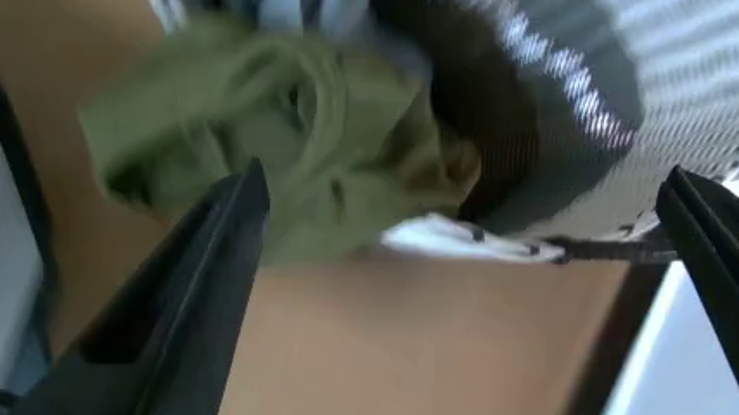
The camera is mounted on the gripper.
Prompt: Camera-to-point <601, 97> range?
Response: ~0.641 m

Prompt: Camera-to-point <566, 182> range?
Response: ~0.639 m

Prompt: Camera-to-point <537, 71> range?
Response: ~0.704 m

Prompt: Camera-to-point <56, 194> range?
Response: ~0.663 m

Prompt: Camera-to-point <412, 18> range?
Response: ~0.732 m

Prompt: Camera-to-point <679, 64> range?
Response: ~0.550 m

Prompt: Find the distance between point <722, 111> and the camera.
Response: ~0.518 m

